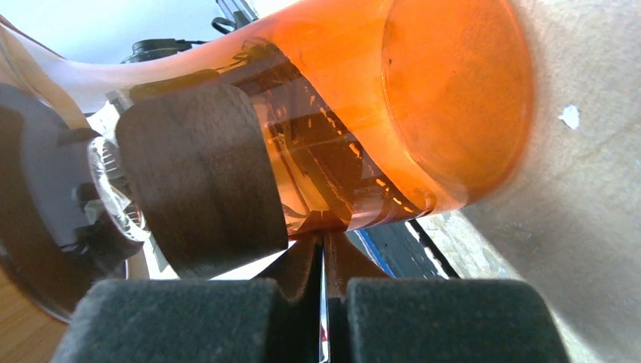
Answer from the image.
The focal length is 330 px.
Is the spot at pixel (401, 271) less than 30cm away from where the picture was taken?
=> Yes.
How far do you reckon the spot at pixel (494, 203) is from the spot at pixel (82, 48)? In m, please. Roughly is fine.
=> 0.67m or so.
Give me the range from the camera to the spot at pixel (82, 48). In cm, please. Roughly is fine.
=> The spot at pixel (82, 48) sits about 53cm away.
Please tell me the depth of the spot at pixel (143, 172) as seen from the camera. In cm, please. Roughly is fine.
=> I'd say 9cm.
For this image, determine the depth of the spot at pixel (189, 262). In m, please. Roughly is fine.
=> 0.10m or so.
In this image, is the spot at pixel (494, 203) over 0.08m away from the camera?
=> Yes.
